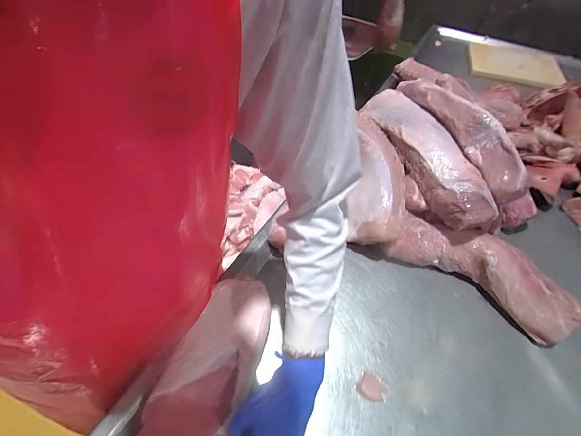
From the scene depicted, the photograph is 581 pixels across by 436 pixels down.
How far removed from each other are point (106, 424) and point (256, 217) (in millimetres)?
567

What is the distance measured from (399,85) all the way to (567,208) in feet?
1.865

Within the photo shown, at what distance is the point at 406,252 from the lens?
62.8 cm

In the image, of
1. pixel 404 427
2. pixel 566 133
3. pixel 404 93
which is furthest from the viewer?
pixel 566 133

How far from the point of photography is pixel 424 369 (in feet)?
1.680

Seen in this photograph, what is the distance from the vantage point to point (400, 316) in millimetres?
571

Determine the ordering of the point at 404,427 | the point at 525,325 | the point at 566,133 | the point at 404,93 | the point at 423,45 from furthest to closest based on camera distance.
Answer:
the point at 423,45, the point at 566,133, the point at 404,93, the point at 525,325, the point at 404,427

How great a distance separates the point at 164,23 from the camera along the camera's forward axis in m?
0.169

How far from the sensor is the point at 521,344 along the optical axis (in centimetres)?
55.3

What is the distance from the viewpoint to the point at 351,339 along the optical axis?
1.756 ft

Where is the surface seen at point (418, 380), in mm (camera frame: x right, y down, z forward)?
(220, 279, 502)

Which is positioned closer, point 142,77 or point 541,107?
point 142,77

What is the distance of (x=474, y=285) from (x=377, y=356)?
0.933ft

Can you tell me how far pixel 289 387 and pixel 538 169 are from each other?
0.985 metres

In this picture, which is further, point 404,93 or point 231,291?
point 404,93

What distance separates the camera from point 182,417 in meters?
0.389

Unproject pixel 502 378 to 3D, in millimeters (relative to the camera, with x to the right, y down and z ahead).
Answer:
(363, 275, 500)

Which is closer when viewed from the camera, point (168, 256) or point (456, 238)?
point (168, 256)

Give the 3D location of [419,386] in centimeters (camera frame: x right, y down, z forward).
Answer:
(21.9, 28.5, 49.4)

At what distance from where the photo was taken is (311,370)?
37.7 centimetres

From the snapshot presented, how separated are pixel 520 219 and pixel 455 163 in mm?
252

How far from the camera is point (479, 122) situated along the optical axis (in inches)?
25.23

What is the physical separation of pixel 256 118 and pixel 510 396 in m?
0.589
